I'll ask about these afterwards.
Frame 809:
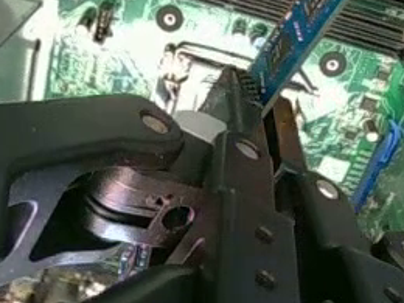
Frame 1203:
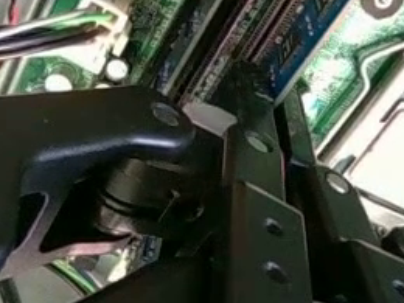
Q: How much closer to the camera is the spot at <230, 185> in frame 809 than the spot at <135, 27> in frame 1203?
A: 2.5 inches
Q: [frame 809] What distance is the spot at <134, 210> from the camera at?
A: 4.5 inches
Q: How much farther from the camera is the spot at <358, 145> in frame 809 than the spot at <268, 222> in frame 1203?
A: 7.7 inches
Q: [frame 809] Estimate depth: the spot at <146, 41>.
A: 10.9 inches
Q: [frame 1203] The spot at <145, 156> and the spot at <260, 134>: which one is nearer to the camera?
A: the spot at <145, 156>
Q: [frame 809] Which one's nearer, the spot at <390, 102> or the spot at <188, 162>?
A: the spot at <188, 162>
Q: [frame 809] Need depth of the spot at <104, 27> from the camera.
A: 10.7 inches
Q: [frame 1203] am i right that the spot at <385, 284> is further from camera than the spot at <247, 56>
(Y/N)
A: N
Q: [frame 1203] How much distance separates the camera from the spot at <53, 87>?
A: 7.1 inches
